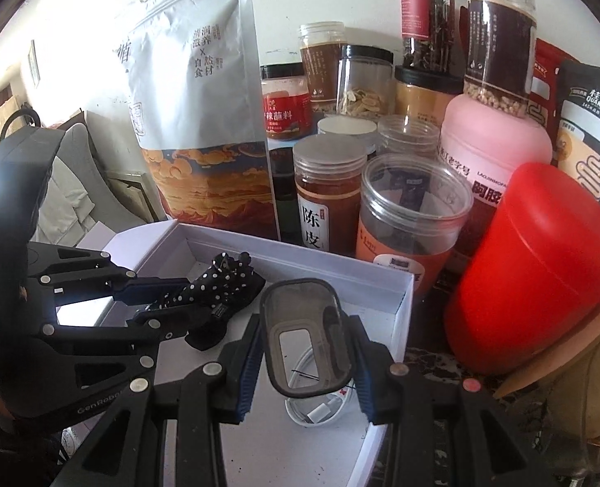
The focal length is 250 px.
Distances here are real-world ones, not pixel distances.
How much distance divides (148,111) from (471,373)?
1.205 feet

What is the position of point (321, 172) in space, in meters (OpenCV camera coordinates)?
(0.016, -0.052, 0.182)

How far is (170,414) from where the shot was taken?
0.061 meters

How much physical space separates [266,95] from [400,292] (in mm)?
284

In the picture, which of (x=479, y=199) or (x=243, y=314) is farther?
(x=243, y=314)

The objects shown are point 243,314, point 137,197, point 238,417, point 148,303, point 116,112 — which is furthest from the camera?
point 137,197

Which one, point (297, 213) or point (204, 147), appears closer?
point (204, 147)

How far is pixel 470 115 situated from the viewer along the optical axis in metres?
0.142

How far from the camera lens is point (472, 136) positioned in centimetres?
14.4

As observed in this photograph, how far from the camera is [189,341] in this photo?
18.8cm

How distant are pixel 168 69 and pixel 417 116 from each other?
234 millimetres

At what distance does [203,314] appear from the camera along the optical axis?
0.511 feet

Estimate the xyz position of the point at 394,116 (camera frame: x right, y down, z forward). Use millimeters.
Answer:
(95, -130, 218)

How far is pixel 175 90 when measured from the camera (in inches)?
5.95

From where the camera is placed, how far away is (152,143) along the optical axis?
0.634 feet

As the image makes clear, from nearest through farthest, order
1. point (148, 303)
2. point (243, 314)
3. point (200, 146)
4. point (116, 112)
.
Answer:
point (148, 303)
point (200, 146)
point (243, 314)
point (116, 112)

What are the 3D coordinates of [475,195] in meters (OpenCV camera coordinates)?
(0.138, -0.040, 0.161)

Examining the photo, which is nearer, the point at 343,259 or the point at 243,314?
the point at 343,259

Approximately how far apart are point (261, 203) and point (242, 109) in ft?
0.283

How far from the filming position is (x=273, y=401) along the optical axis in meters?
0.162

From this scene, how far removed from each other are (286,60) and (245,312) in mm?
345

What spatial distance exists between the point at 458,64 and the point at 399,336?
10.90 inches

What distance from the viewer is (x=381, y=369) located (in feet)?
0.253
